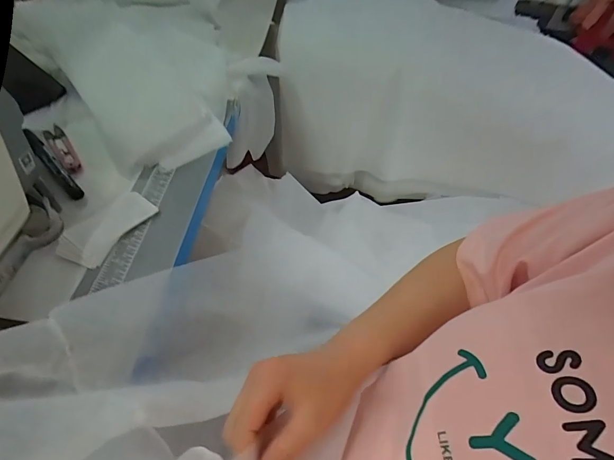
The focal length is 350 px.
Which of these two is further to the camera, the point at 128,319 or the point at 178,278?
the point at 178,278

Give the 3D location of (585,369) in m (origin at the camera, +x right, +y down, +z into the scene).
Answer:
(0.147, 0.074, 0.186)

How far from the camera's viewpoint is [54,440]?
0.21 meters

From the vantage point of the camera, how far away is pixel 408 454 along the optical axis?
226mm

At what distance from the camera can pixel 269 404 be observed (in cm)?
24.6

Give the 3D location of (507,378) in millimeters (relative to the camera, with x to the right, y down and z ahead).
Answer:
(117, 87, 206)

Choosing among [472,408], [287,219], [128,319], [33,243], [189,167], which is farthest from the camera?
[287,219]

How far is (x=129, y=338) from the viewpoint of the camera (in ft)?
0.95

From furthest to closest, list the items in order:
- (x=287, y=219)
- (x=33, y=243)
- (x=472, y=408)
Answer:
1. (x=287, y=219)
2. (x=33, y=243)
3. (x=472, y=408)

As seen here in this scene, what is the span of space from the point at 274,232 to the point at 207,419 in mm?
331

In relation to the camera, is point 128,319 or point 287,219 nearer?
point 128,319

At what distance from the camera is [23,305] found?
0.32 metres

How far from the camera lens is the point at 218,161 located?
0.48m

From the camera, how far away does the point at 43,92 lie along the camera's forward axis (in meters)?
0.49

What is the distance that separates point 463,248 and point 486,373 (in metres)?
0.17

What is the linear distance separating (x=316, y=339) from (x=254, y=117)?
15.94 inches

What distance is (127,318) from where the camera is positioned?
0.29 meters

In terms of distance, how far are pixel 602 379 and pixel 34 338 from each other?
13.07 inches

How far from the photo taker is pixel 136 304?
30.8 cm

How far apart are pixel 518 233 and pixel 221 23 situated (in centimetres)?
94.8

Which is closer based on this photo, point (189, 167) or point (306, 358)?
point (306, 358)

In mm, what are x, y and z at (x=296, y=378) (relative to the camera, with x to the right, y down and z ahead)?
(-8, 108, 257)

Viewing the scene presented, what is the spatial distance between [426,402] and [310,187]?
943 mm
